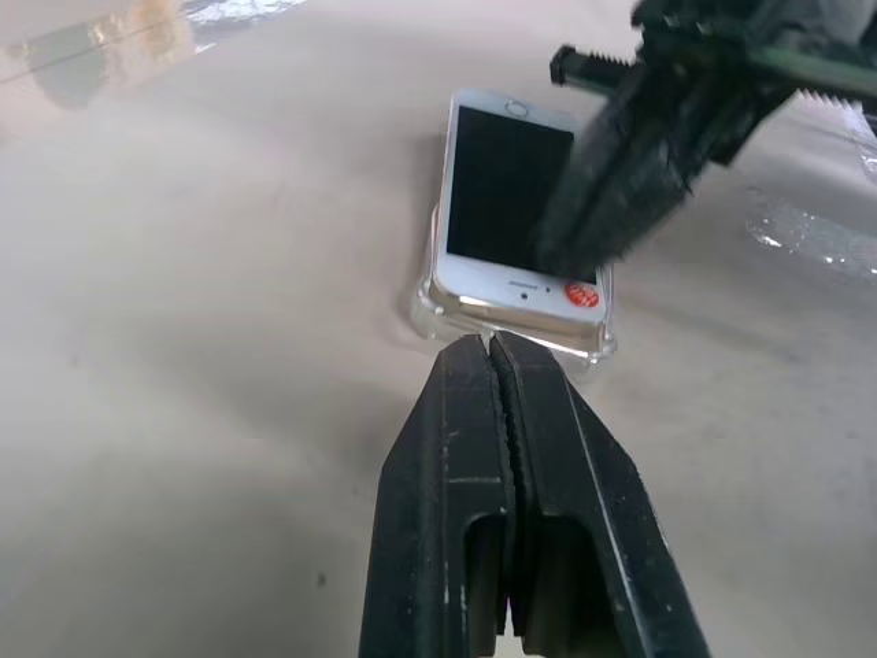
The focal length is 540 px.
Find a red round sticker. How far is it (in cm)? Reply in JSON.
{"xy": [583, 295], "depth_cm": 15.5}
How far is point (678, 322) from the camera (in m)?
0.174
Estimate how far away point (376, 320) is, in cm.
15.3
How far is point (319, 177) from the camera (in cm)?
19.5
